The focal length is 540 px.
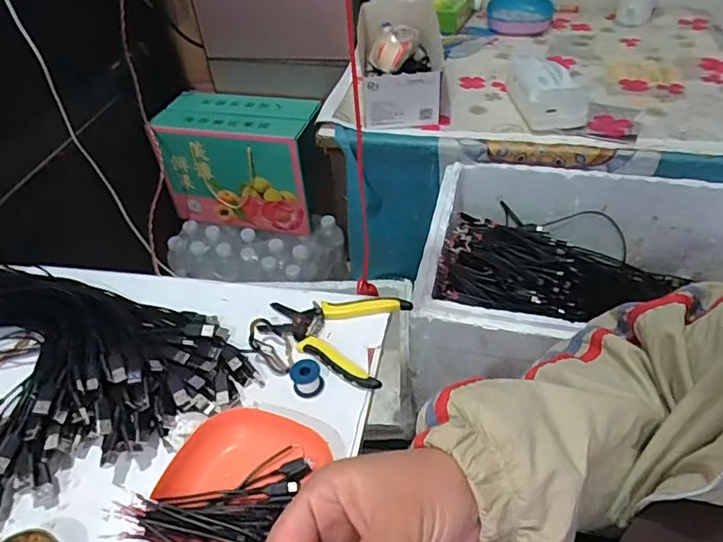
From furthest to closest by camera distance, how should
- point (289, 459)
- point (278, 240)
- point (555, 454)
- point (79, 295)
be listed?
point (278, 240), point (79, 295), point (289, 459), point (555, 454)

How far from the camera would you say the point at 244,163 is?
105.1cm

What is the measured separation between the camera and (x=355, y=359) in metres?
0.573

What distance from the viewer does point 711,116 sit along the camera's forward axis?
83.1 centimetres

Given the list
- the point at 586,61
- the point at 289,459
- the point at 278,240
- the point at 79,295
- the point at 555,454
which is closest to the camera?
the point at 555,454

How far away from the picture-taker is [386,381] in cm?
112.9

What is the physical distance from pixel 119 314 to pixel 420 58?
26.30 inches

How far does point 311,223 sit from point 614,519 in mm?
965

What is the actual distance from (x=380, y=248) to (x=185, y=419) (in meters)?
0.592

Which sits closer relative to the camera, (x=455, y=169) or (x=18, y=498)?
(x=18, y=498)

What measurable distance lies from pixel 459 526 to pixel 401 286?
80.3 cm

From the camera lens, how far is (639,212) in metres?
0.830

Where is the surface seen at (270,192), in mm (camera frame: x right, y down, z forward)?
(-185, -158, 1099)

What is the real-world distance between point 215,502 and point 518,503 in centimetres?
28.5

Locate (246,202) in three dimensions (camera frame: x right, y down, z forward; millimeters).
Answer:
(-240, -142, 1136)

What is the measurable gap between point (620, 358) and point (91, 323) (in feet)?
1.628

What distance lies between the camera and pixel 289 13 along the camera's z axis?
1.016 metres

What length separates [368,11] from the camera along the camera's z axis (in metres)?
0.946

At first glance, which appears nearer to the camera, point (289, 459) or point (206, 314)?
point (289, 459)

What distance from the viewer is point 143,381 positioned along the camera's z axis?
507 millimetres

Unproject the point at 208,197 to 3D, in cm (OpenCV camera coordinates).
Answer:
(-32.5, -15.5, 116.0)

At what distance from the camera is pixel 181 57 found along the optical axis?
1134mm

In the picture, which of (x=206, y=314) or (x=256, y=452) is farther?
(x=206, y=314)
